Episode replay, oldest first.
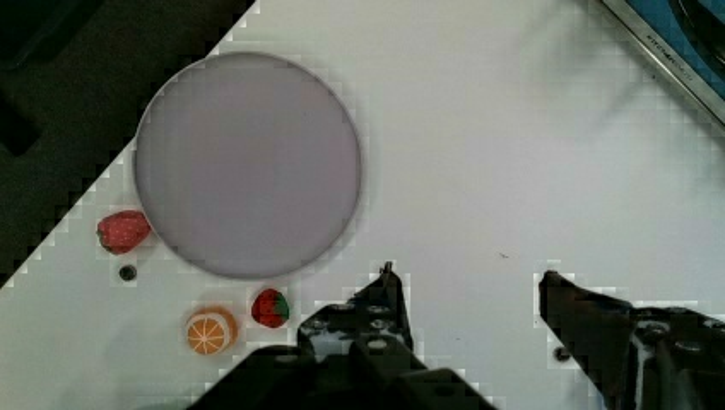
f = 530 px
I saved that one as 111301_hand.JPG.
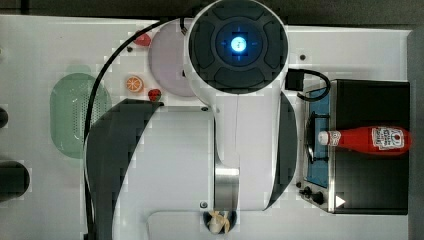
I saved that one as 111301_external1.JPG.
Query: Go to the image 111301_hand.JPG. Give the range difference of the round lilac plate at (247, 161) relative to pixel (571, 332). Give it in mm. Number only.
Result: 379
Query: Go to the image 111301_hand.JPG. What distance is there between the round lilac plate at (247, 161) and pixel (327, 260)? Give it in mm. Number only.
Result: 133
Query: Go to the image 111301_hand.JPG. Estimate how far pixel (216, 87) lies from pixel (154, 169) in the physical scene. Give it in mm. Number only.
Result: 102
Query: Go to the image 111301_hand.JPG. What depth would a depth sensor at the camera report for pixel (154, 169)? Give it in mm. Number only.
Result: 527
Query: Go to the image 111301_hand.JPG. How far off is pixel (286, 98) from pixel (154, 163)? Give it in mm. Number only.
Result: 146
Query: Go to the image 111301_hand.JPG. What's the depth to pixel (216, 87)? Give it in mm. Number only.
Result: 527
